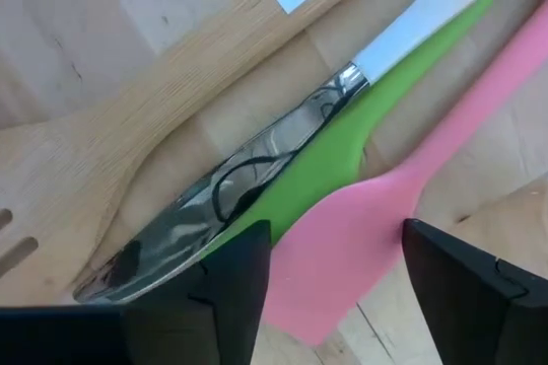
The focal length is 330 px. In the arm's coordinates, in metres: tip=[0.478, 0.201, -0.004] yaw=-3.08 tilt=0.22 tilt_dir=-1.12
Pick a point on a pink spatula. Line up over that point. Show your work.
Pink spatula: pixel (396, 204)
Going straight down, the gripper lands at: (346, 237)
Error right in the picture: about 0.015 m
Error up in the picture: about 0.012 m
Picture right, in the arm's axes = (cos(yaw), sin(yaw)) = (cos(-3.08), sin(-3.08)) = (-0.998, -0.062)
Picture up, in the arm's axes = (-sin(yaw), cos(yaw)) = (0.062, -0.998)
Move = error right * picture right + error up * picture up = 0.015 * (-0.998, -0.062) + 0.012 * (0.062, -0.998) = (-0.014, -0.013) m
New position = tip + move = (0.478, 0.201) + (-0.014, -0.013) = (0.464, 0.188) m
Distance to move = sqrt((-0.014)^2 + (-0.013)^2) = 0.019 m
Already lined up (within 0.02 m)? 0.019 < 0.02, so yes
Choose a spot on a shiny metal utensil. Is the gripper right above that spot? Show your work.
Shiny metal utensil: pixel (224, 214)
Going straight down, the gripper lands at: (346, 237)
Error right in the picture: about -0.037 m
Error up in the picture: about 0.009 m
Picture right, in the arm's axes = (cos(yaw), sin(yaw)) = (cos(-3.08), sin(-3.08)) = (-0.998, -0.062)
Picture up, in the arm's axes = (-sin(yaw), cos(yaw)) = (0.062, -0.998)
Move = error right * picture right + error up * picture up = -0.037 * (-0.998, -0.062) + 0.009 * (0.062, -0.998) = (0.037, -0.007) m
New position = tip + move = (0.478, 0.201) + (0.037, -0.007) = (0.515, 0.194) m
Distance to move = sqrt(0.037^2 + (-0.007)^2) = 0.038 m
Lined up (within 0.02 m)? 0.038 >= 0.02, so no
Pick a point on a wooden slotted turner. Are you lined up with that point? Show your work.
Wooden slotted turner: pixel (82, 143)
Going straight down, the gripper lands at: (346, 237)
Error right in the picture: about -0.084 m
Error up in the picture: about 0.031 m
Picture right, in the arm's axes = (cos(yaw), sin(yaw)) = (cos(-3.08), sin(-3.08)) = (-0.998, -0.062)
Picture up, in the arm's axes = (-sin(yaw), cos(yaw)) = (0.062, -0.998)
Move = error right * picture right + error up * picture up = -0.084 * (-0.998, -0.062) + 0.031 * (0.062, -0.998) = (0.086, -0.026) m
New position = tip + move = (0.478, 0.201) + (0.086, -0.026) = (0.564, 0.175) m
Distance to move = sqrt(0.086^2 + (-0.026)^2) = 0.090 m
Lined up (within 0.02 m)? 0.090 >= 0.02, so no
